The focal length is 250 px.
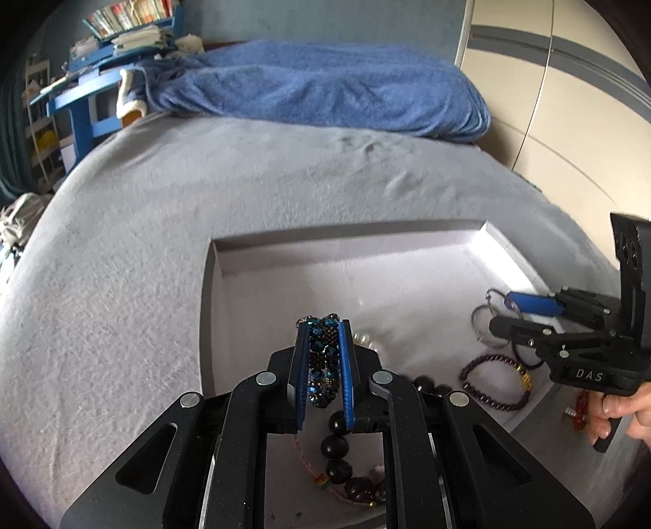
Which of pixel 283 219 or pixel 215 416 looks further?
pixel 283 219

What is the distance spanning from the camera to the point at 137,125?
44.1 cm

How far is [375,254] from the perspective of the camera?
0.742 feet

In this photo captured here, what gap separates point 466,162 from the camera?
0.611 m

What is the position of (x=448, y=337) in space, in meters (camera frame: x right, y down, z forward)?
(0.095, 0.053, 0.173)

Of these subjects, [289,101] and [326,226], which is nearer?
[326,226]

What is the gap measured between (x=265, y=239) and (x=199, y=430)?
14.6 cm

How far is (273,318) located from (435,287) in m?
0.141

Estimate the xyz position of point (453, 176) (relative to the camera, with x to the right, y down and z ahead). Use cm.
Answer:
(28.2, -20.3, 47.6)

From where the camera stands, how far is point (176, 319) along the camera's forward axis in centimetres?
15.4

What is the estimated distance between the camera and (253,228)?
24.6cm

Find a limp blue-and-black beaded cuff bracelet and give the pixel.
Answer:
(322, 358)

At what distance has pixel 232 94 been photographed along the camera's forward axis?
61.0 centimetres

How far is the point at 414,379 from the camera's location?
13.8 centimetres

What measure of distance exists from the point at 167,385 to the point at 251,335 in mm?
67

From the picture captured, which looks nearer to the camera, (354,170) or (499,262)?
(499,262)

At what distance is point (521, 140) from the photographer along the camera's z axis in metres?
1.004

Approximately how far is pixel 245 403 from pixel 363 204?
28.4cm
